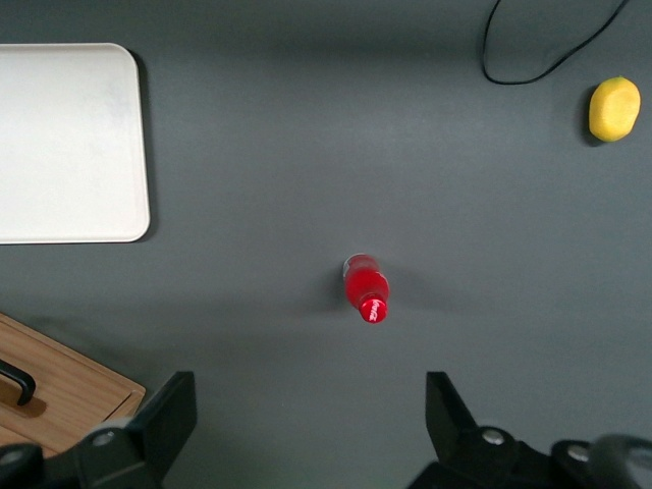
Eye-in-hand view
<question>Estimate the camera's range to point [462, 276]. (in inches) Round it. Digits only.</question>
<answer>23</answer>
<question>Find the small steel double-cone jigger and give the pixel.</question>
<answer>not in this picture</answer>
<question>Estimate the distance that separates point [305, 433] and the white tray seen at [66, 142]. (in inches) Round it. Digits only.</question>
<answer>22</answer>
<question>Find the oak cabinet and give the pixel.</question>
<answer>[61, 392]</answer>
<question>Could you estimate how far the black bar handle is from the camera? (in inches) Round it. Digits only.</question>
<answer>19</answer>
